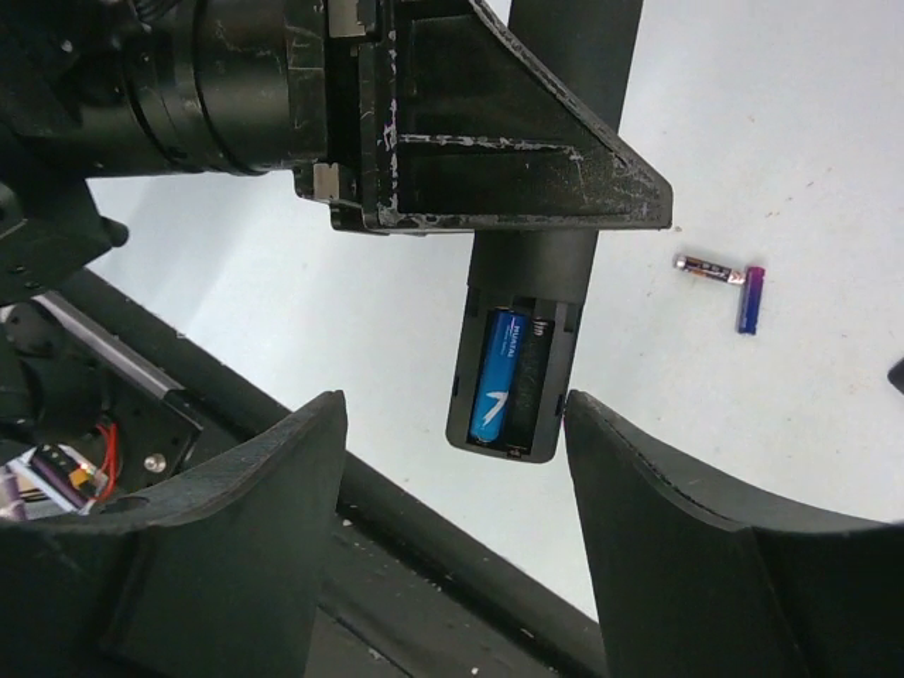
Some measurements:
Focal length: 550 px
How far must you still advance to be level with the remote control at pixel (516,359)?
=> 28mm
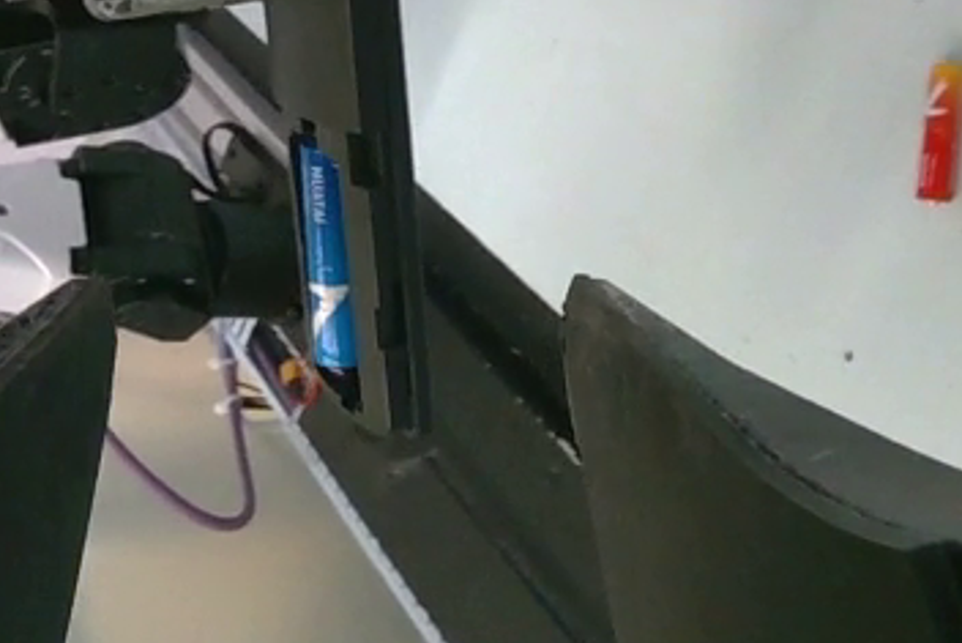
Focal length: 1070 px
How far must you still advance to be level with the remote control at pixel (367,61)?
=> 31mm
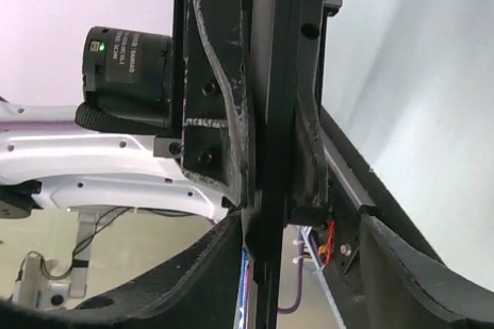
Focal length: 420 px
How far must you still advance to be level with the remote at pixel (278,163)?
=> 6mm
